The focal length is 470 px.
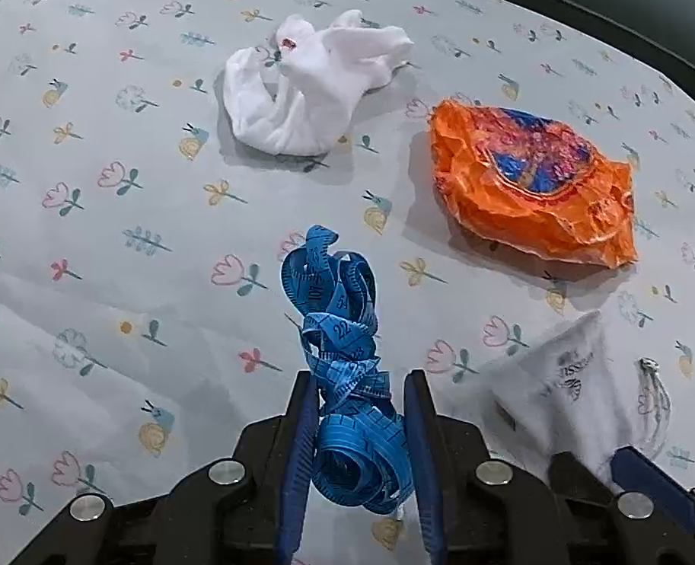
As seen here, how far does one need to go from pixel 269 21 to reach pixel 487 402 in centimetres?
25.0

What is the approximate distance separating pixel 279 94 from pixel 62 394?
17.2 centimetres

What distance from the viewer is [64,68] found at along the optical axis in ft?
0.726

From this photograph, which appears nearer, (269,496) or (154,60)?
(269,496)

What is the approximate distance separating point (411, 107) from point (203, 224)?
0.428 ft

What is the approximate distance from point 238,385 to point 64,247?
0.339 ft

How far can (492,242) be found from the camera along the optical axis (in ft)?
0.729

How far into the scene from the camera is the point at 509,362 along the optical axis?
0.658 feet

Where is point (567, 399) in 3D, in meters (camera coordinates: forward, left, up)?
(0.187, -0.097, -0.053)

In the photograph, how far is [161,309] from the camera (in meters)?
0.186

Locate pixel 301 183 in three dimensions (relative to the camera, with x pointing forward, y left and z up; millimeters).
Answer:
(218, 22, 47)

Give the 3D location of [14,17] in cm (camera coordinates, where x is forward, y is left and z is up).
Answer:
(23.2, 24.0, 18.4)

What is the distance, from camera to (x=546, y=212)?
7.90 inches

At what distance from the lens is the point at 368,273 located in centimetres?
12.9

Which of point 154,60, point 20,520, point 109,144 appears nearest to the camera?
point 20,520

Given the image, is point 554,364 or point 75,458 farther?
point 554,364

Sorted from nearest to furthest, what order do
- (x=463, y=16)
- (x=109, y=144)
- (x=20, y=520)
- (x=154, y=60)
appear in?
1. (x=20, y=520)
2. (x=109, y=144)
3. (x=154, y=60)
4. (x=463, y=16)

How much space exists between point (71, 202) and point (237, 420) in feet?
0.423

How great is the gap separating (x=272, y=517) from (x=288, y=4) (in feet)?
0.974

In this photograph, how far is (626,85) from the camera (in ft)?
0.979

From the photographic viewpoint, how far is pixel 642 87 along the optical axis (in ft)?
0.997

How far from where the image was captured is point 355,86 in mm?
230

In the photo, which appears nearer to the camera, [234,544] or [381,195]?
[234,544]
